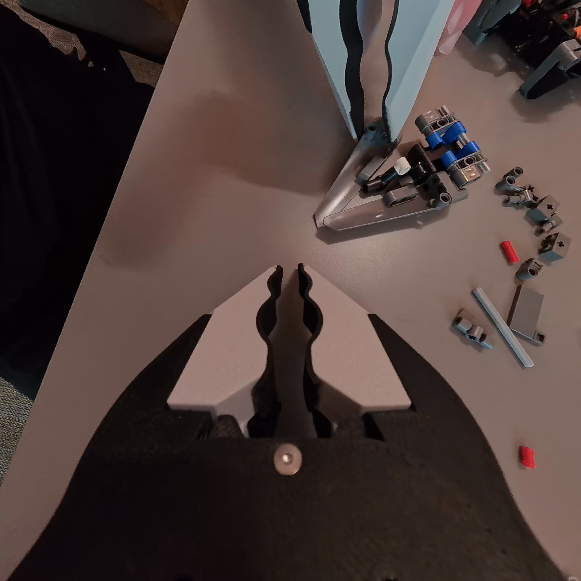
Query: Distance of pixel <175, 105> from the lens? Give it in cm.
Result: 17.7 cm
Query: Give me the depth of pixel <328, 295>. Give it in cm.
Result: 10.5 cm
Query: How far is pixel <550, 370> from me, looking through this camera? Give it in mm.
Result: 153 mm
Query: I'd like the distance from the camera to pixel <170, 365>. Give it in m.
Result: 0.073 m
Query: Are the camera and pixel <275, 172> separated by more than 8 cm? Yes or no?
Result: yes
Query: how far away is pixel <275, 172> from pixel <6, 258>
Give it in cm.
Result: 24.1 cm
